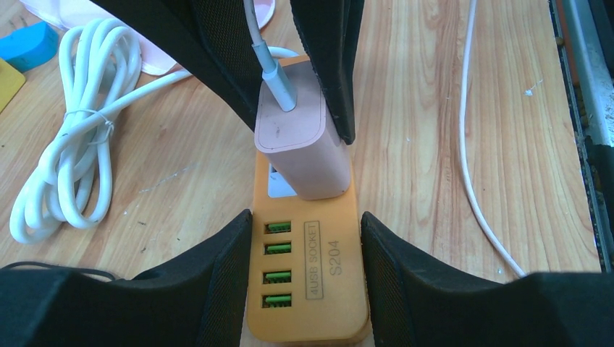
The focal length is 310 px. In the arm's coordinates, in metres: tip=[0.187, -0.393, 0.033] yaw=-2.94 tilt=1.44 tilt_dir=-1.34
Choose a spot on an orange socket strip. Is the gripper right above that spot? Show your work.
Orange socket strip: at (334, 290)
Spot straight below the gripper: (311, 215)
Error right in the image ≈ 0.012 m
Error up in the image ≈ -0.037 m
Image right, in the arm's axes = (cos(yaw), sin(yaw)) = (cos(-2.94), sin(-2.94)) = (-0.980, -0.200)
Image up, in the arm's axes = (-sin(yaw), cos(yaw)) = (0.200, -0.980)
Move = error right · image right + error up · image up = 0.012 · (-0.980, -0.200) + (-0.037) · (0.200, -0.980) = (-0.019, 0.034) m
Target = tip + move = (0.187, -0.393) + (-0.019, 0.034) = (0.168, -0.359) m
Distance to move = √((-0.019)² + 0.034²) = 0.039 m
Lined up (within 0.02 m)? 0.039 ≥ 0.02, so no
